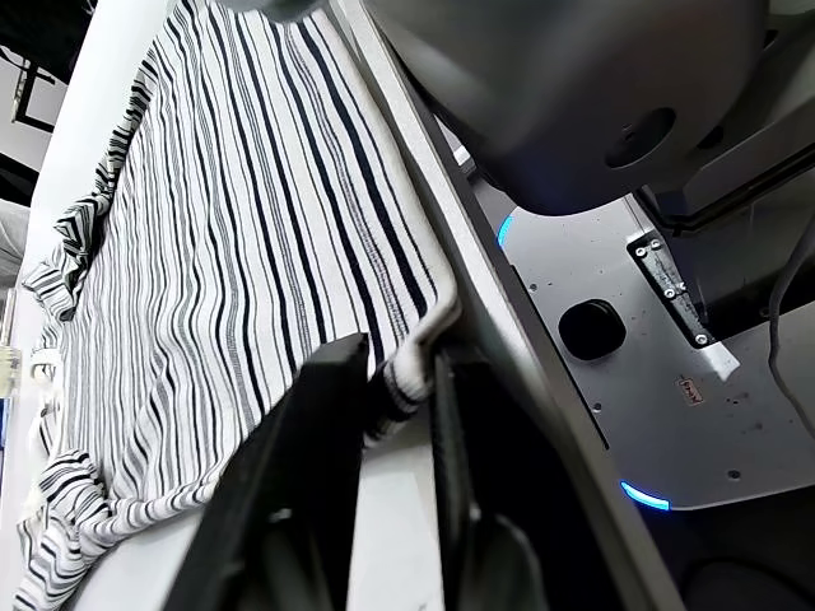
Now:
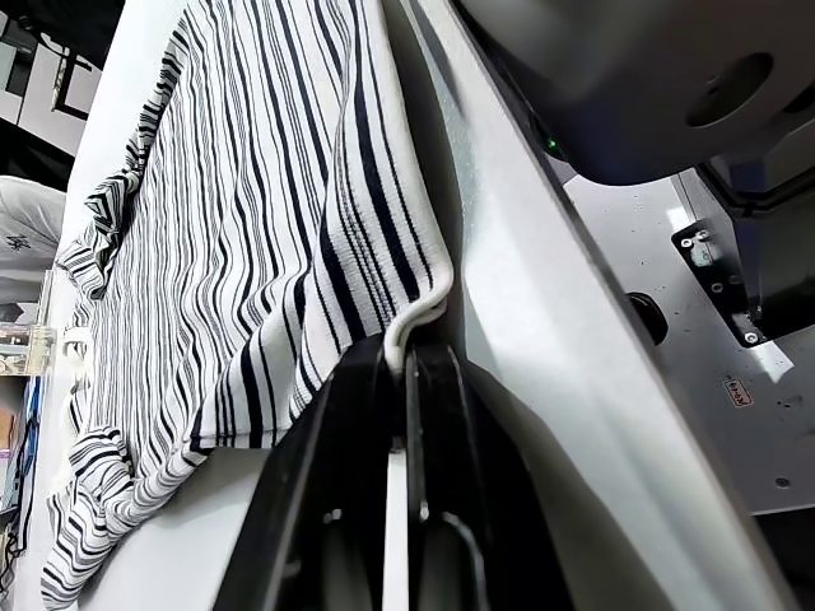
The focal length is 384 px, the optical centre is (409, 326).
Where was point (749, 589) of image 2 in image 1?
[650, 574]
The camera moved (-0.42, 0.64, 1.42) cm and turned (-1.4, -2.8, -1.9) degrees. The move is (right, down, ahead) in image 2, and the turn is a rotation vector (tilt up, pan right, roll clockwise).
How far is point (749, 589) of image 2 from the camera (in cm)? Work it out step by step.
Same point in image 1: (650, 574)
Lens distortion: small
With the camera's turn undone = (650, 574) rotated by (1.4, 2.8, 1.9) degrees = (664, 577)
Parallax in x = 664 - 749 = -85 px
Pixels from centre = 664 - 409 = 255 px
Depth = (focal length × move right - pixels from centre × move ahead) / parallax = (384 × (-0.42) - 255 × 1.42) / (-85) = (-161.28 - 362.1) / (-85) = -523.38 / (-85) = 6.2 cm
